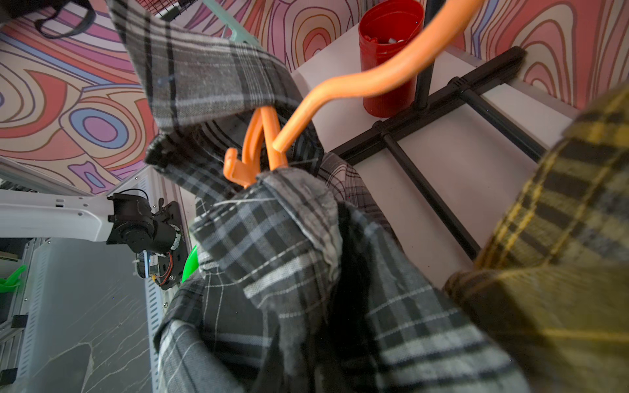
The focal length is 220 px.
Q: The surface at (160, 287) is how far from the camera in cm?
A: 47.9 centimeters
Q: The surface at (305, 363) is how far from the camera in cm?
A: 6.6 centimeters
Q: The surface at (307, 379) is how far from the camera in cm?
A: 6.1 centimeters
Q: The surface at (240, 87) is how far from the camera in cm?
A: 11.2 centimeters
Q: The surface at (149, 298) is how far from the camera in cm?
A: 47.8 centimeters
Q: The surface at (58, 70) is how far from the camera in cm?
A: 46.6 centimeters
